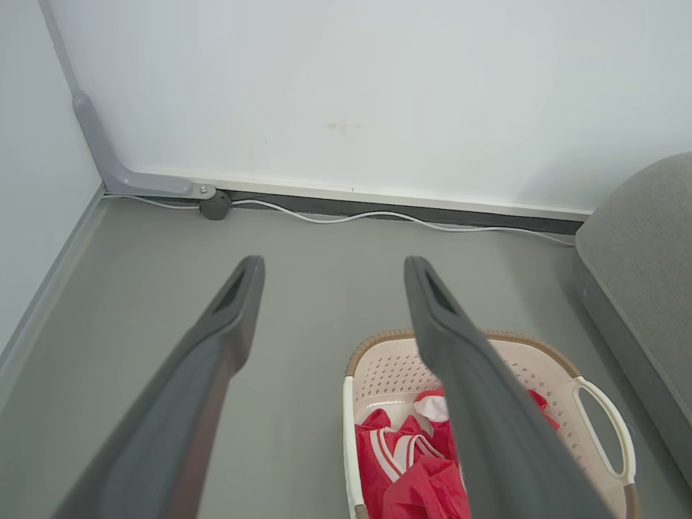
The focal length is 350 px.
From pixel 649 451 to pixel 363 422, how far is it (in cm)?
39.5

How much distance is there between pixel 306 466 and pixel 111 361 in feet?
0.906

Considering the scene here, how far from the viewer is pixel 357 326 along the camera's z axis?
0.534 meters

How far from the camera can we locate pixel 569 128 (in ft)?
1.933

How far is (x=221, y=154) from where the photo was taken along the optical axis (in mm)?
566

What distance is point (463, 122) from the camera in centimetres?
56.6

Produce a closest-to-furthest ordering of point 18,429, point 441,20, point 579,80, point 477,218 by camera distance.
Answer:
point 18,429, point 441,20, point 579,80, point 477,218

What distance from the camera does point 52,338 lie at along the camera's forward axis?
0.430 metres

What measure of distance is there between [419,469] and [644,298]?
0.398 metres

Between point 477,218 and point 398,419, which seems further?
point 477,218

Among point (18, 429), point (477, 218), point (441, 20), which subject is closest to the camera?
point (18, 429)

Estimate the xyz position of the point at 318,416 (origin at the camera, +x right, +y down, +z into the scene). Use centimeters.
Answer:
(-3.5, 19.5, 44.3)

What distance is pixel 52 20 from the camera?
0.380 meters

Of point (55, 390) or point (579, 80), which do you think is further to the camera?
point (579, 80)

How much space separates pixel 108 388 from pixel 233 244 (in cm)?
27.1

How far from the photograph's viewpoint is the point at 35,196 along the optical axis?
38.3 centimetres

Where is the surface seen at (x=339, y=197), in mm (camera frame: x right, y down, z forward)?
(-14, -113, 642)

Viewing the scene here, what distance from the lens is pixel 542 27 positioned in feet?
1.524

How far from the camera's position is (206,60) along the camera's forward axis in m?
0.454

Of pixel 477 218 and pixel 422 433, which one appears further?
pixel 477 218

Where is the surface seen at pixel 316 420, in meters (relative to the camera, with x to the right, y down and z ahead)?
(-0.038, 0.199, 0.440)

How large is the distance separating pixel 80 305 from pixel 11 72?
29.8 centimetres

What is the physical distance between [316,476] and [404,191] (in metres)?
0.476
